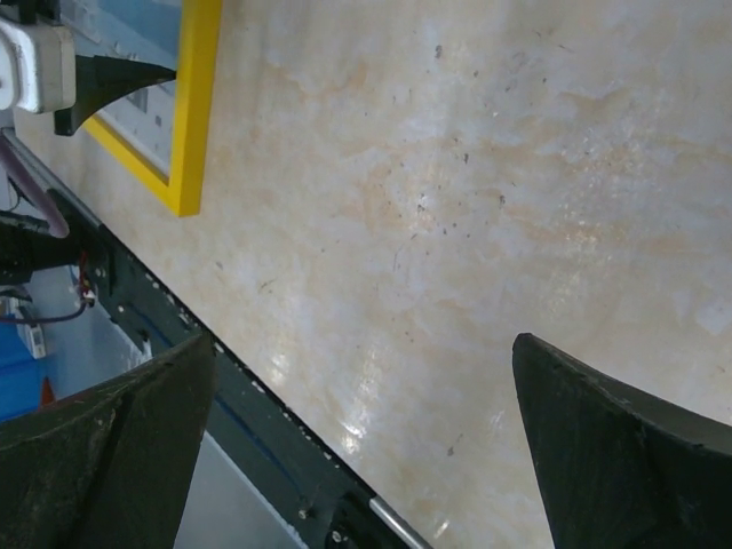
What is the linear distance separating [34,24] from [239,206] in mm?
193

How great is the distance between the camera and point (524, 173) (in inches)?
9.39

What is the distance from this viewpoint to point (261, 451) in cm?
46.7

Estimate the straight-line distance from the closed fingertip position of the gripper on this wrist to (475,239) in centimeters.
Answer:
13.7

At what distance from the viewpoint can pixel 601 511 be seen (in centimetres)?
9.1

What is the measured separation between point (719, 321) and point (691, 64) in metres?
0.10

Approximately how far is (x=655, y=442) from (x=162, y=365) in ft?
0.32

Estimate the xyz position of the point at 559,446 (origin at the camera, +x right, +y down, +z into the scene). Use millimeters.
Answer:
(44, 39, 111)

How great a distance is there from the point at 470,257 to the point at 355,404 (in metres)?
0.16

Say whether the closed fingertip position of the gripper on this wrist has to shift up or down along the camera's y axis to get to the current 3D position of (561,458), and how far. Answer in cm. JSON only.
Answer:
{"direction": "down", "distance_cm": 2.0}

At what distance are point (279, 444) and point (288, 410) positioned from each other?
0.136ft

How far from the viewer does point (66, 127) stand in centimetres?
31.2

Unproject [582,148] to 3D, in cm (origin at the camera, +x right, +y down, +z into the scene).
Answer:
(9.6, -5.6, 21.7)

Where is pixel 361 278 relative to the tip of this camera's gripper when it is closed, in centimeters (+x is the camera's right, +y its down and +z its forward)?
(-0.2, -1.9, 18.2)

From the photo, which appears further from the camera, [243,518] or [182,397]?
[243,518]

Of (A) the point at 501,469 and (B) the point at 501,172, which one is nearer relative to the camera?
(B) the point at 501,172

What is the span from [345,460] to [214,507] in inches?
10.60

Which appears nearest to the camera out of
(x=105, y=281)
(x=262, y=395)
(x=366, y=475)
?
(x=366, y=475)

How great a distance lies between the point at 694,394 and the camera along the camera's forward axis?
20.9cm

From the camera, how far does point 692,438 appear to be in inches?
2.92

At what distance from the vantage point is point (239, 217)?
41.1cm

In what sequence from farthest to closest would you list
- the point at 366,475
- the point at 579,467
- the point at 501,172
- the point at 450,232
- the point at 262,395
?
the point at 262,395 > the point at 366,475 > the point at 450,232 > the point at 501,172 > the point at 579,467

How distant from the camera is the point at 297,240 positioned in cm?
36.6

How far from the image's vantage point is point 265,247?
15.59 inches

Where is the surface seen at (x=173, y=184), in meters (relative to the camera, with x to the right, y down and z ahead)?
(-0.169, -0.079, 0.437)

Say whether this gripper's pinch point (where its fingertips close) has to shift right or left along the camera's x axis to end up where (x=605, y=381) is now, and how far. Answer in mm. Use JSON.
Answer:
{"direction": "right", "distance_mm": 52}

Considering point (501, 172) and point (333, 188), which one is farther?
point (333, 188)
